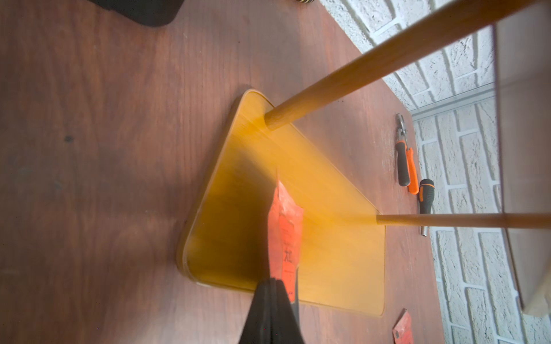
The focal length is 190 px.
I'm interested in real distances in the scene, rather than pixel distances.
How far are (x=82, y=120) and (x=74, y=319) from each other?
8.2 cm

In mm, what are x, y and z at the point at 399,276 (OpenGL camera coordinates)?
(228, -180, -357)

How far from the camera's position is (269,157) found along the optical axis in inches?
6.15

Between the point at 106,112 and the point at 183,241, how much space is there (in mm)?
73

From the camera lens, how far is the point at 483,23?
7.8cm

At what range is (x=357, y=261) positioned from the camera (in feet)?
0.767

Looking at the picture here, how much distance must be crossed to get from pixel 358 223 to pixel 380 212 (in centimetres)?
11.2

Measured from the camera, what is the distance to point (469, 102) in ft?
1.929

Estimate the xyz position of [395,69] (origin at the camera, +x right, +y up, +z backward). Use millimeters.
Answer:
(60, 48, -99)

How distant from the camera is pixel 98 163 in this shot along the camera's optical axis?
91 mm

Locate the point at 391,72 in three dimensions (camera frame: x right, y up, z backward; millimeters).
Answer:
(59, 48, -101)

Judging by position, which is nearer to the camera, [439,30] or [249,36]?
[439,30]

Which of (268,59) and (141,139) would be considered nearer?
(141,139)

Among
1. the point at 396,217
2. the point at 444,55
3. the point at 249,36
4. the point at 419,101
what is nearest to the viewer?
the point at 249,36

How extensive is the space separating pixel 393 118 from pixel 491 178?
350 mm

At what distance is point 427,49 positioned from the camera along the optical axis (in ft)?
0.291

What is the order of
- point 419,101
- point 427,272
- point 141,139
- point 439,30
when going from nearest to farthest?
point 439,30, point 141,139, point 427,272, point 419,101

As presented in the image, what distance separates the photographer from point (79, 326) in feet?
0.256

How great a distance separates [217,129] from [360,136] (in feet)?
0.854

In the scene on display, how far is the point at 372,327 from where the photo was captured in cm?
25.8

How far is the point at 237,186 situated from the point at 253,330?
82mm

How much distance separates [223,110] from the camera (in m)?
0.144

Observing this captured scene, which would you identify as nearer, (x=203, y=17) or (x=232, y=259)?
(x=232, y=259)
